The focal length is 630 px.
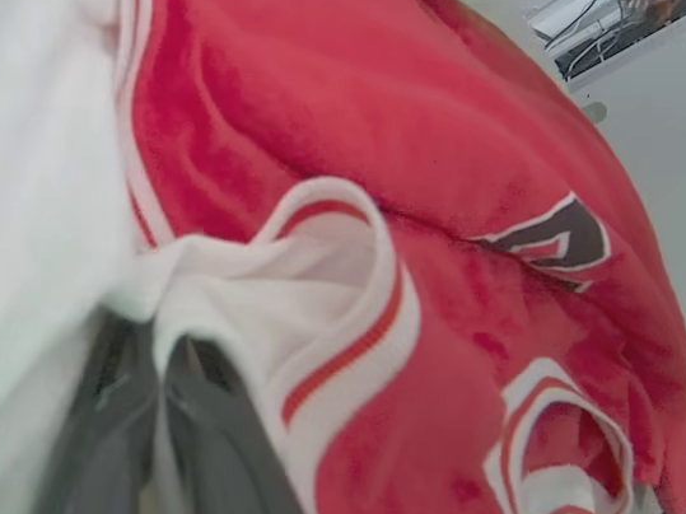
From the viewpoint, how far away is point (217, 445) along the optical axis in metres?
0.07

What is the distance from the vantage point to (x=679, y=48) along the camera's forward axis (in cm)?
142.3

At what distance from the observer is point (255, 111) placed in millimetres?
145

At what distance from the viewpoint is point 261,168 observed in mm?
145

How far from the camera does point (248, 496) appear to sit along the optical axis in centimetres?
7.0

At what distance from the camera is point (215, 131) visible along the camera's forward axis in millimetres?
141

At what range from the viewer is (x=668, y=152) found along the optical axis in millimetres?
1461

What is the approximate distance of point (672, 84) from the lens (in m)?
1.44
